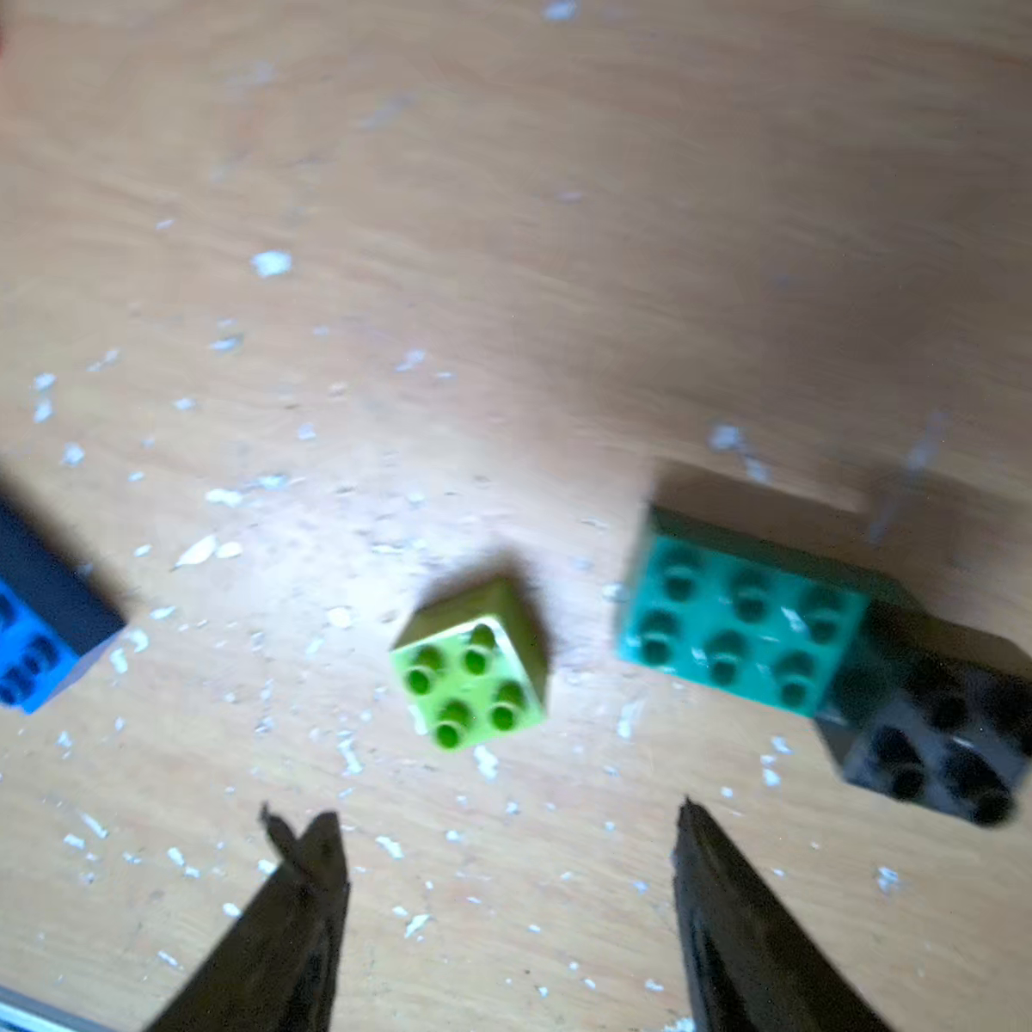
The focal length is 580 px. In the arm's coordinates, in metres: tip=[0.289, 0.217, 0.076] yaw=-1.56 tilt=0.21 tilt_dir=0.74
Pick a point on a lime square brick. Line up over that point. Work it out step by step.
Lime square brick: pixel (470, 660)
Where the gripper would land: (530, 658)
Error right in the picture ≈ -0.014 m
Error up in the picture ≈ 0.001 m
Picture right, in the arm's axes = (cos(yaw), sin(yaw)) = (cos(-1.56), sin(-1.56)) = (0.011, -1.000)
Picture up, in the arm's axes = (-sin(yaw), cos(yaw)) = (1.000, 0.011)
Move = error right · picture right + error up · picture up = -0.014 · (0.011, -1.000) + 0.001 · (1.000, 0.011) = (0.001, 0.014) m
Goal = tip + move = (0.289, 0.217) + (0.001, 0.014) = (0.290, 0.231) m
Length of the move = √(0.001² + 0.014²) = 0.014 m
Lined up to begin with (within 0.02 m)? 0.014 < 0.02, so yes
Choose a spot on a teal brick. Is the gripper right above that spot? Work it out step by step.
Teal brick: pixel (746, 611)
Where the gripper would land: (530, 658)
Error right in the picture ≈ 0.048 m
Error up in the picture ≈ 0.019 m
Picture right, in the arm's axes = (cos(yaw), sin(yaw)) = (cos(-1.56), sin(-1.56)) = (0.011, -1.000)
Picture up, in the arm's axes = (-sin(yaw), cos(yaw)) = (1.000, 0.011)
Move = error right · picture right + error up · picture up = 0.048 · (0.011, -1.000) + 0.019 · (1.000, 0.011) = (0.020, -0.048) m
Goal = tip + move = (0.289, 0.217) + (0.020, -0.048) = (0.309, 0.169) m
Length of the move = √(0.020² + (-0.048)²) = 0.052 m
Lined up (within 0.02 m)? 0.052 ≥ 0.02, so no
